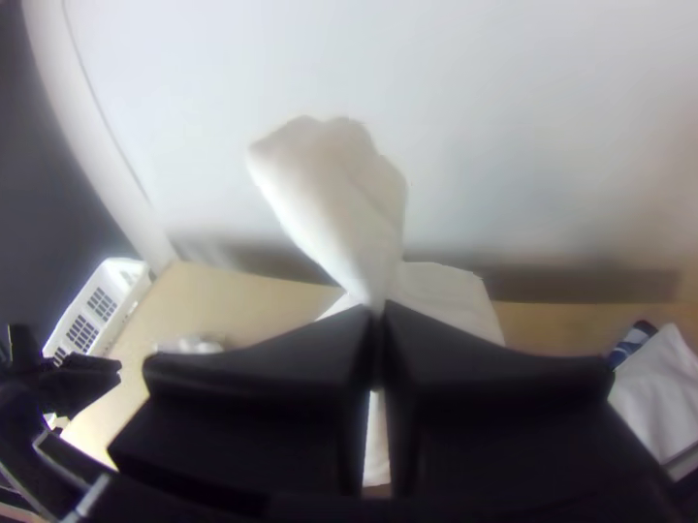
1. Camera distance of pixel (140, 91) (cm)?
68.1 cm.
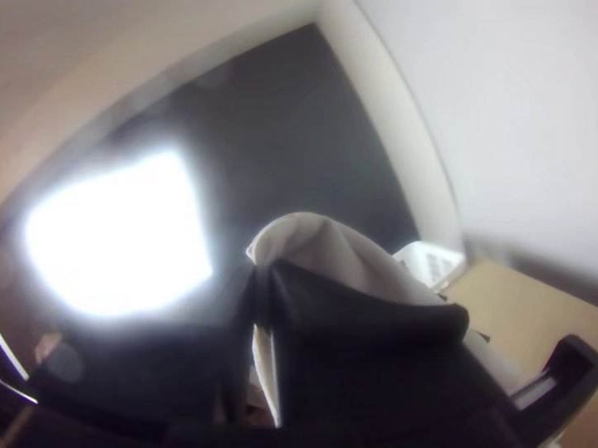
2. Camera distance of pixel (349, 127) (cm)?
165.3 cm.
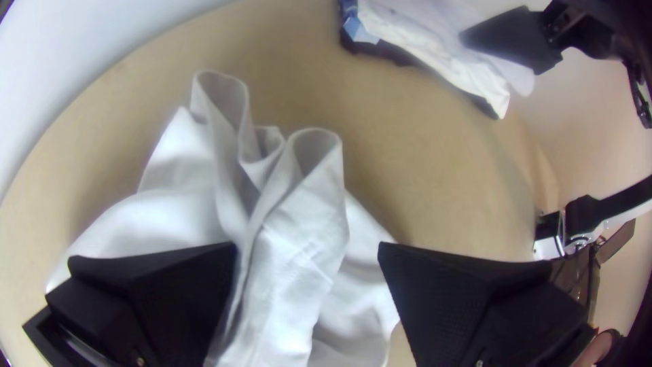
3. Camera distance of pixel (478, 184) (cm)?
26.0 cm.
